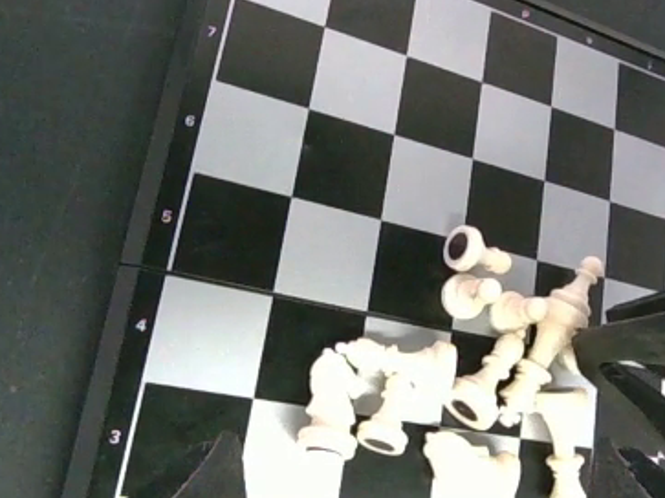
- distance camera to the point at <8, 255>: 0.223 m
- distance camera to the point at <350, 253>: 0.239 m
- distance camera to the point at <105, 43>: 0.242 m
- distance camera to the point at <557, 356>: 0.252 m
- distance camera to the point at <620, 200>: 0.279 m
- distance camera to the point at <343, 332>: 0.234 m
